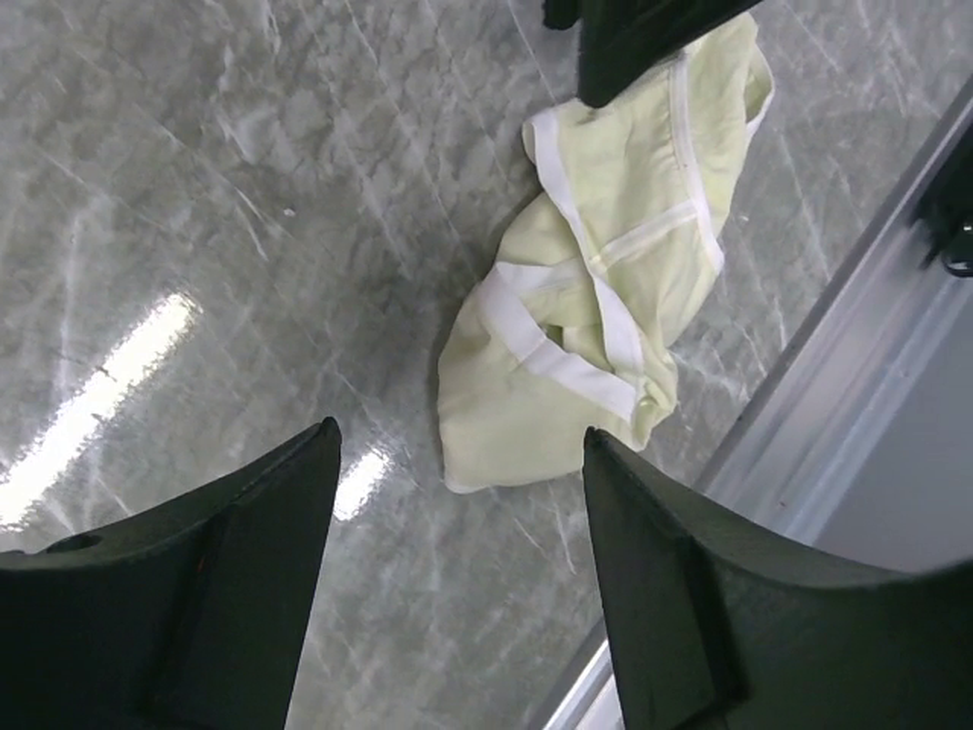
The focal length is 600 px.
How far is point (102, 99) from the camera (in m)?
0.230
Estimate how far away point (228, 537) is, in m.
0.086
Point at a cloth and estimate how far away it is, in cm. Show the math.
Pixel: (610, 262)
Endpoints: (513, 223), (709, 289)
Size in the image = √((709 - 513)² + (289 - 223)²) = 207 px
Actual size ≈ 10.1 cm
Distance = focal length × actual size / size in the image = 600 × 10.1 / 207 = 29.3 cm
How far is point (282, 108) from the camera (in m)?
0.252
